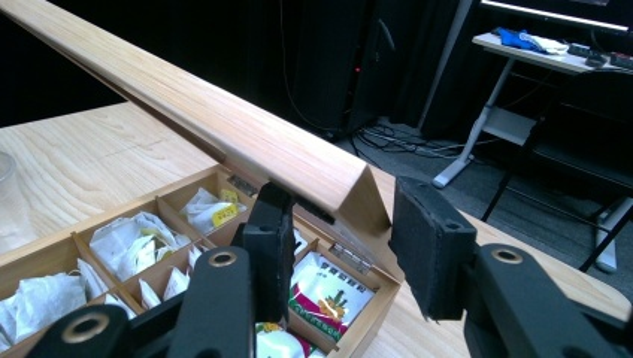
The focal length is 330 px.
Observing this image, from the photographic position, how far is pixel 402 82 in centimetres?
227.9

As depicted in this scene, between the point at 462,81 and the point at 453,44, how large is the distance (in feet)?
0.783

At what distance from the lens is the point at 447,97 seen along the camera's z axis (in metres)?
2.137

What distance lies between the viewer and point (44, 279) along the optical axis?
0.230 m

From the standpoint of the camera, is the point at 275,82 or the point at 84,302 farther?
the point at 275,82

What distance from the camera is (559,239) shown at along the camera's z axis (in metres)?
1.608

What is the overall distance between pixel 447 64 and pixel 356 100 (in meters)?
0.672

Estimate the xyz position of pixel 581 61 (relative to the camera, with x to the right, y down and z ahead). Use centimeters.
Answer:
(110.8, -48.8, 134.4)

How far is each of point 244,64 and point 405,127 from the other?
133.5 cm

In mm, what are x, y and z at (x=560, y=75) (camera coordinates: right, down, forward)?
(1318, -558, 1734)

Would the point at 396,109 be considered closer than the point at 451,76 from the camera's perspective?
No

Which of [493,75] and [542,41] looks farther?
[493,75]

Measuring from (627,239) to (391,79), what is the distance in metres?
1.567

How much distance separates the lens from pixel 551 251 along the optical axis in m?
1.525

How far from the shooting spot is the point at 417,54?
7.042ft

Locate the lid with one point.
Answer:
(224, 127)

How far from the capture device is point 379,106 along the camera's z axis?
2245 millimetres

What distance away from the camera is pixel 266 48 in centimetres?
156.6
